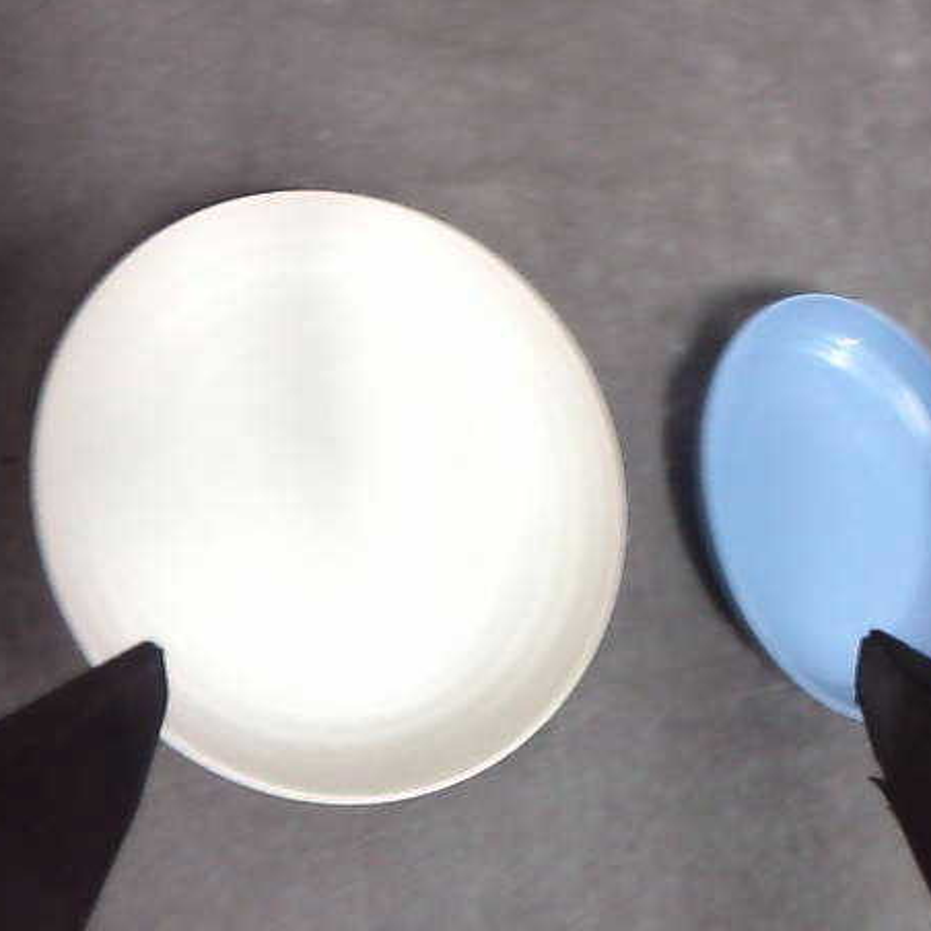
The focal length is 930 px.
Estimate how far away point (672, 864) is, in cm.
36.4
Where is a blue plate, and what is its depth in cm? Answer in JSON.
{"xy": [851, 499], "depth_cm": 45.7}
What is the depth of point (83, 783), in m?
0.10
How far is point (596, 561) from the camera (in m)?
0.36
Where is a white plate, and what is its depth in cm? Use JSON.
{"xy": [328, 472], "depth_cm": 32.9}
